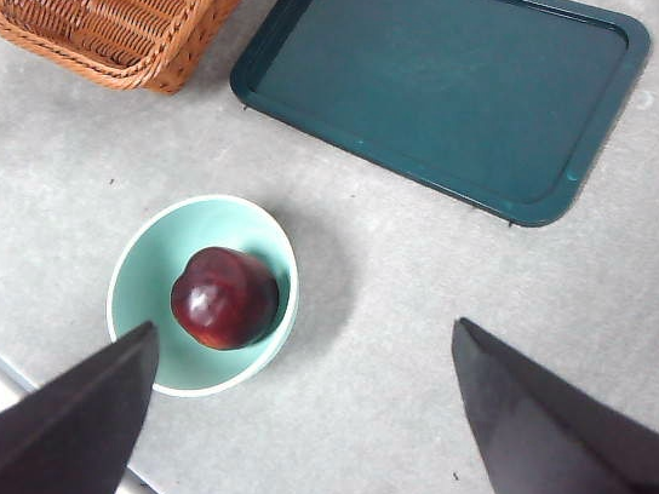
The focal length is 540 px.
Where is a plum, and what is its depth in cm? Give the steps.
Pixel: (224, 297)
Edges: (198, 342), (254, 256)
Size in pixels = √((254 − 198)² + (342 − 256)²) = 103 px
True size ≈ 6.2 cm
Distance = focal length × true size ÷ size in pixels = 540 × 6.2 ÷ 103 = 32.5 cm
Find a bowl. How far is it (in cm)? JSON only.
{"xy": [138, 280], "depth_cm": 34.3}
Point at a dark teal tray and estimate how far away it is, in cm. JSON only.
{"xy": [442, 75], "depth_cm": 38.9}
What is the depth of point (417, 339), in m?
0.332
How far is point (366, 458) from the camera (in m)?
0.316
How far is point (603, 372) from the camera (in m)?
0.299
